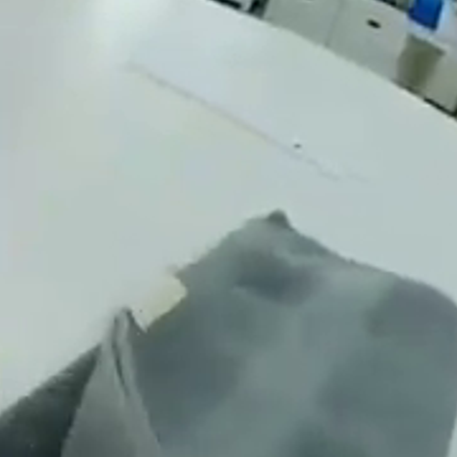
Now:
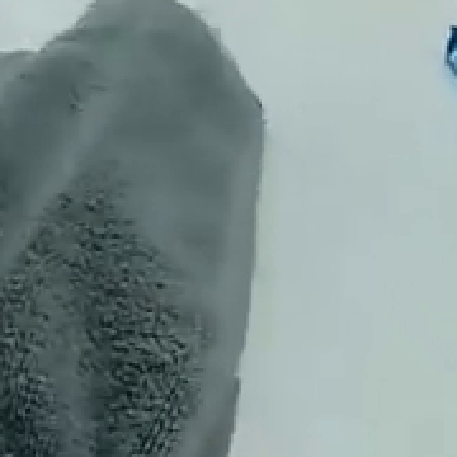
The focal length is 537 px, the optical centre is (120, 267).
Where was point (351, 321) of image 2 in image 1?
out of view
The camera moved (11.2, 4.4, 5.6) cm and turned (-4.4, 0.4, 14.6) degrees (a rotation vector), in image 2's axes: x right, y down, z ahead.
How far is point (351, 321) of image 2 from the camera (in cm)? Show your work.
In image 1: out of view, so can't triangulate
Estimated depth ≈ 17.2 cm
